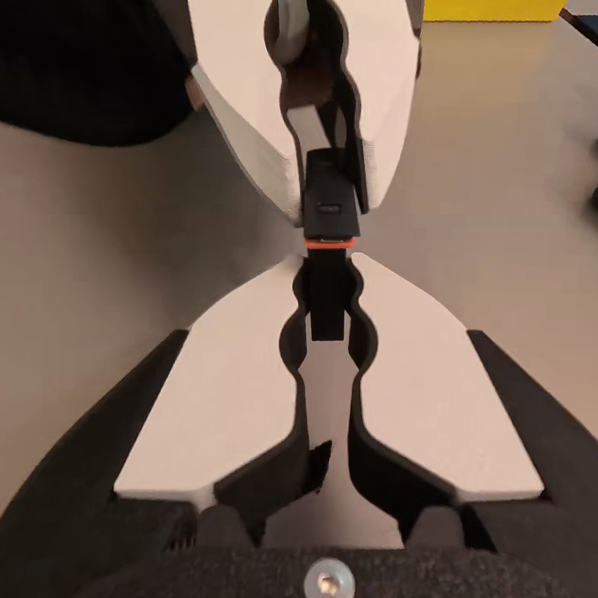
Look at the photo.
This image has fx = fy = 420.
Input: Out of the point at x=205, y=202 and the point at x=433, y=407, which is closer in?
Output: point at x=433, y=407
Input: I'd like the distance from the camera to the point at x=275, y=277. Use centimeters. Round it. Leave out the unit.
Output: 11
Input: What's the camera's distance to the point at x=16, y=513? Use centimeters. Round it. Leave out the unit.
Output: 6
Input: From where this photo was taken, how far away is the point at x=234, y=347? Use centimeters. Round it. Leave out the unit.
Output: 9
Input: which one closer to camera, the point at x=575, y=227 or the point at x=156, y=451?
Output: point at x=156, y=451
